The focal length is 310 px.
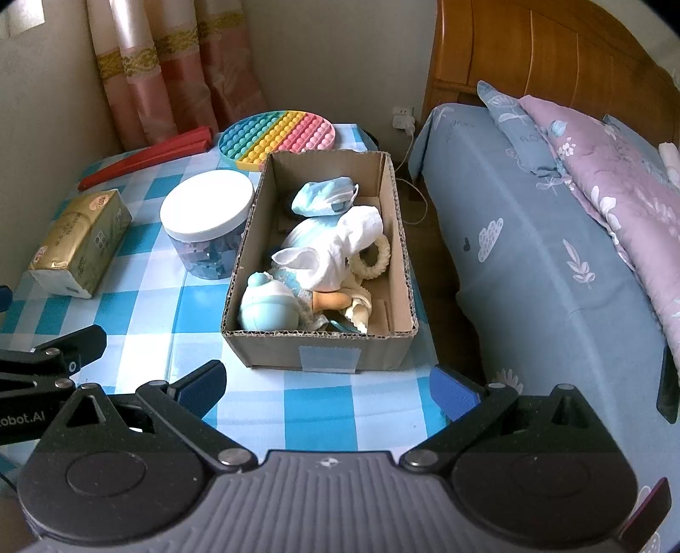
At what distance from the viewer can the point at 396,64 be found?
93.5 centimetres

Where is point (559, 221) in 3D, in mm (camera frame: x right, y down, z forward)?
(509, -157, 551)

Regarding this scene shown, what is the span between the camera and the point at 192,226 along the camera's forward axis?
264 millimetres

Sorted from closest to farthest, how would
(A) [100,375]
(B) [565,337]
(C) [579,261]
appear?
(A) [100,375] < (B) [565,337] < (C) [579,261]

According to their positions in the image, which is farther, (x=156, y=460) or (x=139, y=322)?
(x=139, y=322)

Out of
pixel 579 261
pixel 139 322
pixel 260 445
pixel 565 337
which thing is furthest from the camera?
pixel 579 261

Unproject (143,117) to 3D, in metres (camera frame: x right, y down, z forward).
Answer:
(-0.387, -0.365, 0.502)

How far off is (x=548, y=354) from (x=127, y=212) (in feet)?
2.366

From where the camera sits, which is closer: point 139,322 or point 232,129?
point 139,322

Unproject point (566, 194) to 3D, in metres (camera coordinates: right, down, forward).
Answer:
(0.603, -0.248, 0.610)

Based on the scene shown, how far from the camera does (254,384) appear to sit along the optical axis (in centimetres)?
25.2

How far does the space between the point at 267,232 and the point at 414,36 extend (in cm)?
107.2

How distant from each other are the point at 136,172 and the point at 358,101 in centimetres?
93.3

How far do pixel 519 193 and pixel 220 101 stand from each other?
0.783m

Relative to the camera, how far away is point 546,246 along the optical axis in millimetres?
507

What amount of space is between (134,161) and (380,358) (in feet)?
1.713

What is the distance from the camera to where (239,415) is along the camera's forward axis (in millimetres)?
235

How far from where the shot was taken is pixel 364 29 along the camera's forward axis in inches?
32.48

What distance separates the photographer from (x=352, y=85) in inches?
39.85

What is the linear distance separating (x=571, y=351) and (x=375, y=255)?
40.5 cm

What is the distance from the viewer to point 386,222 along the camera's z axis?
319mm

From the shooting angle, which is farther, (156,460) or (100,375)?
(100,375)

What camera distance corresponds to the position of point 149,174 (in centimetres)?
44.2
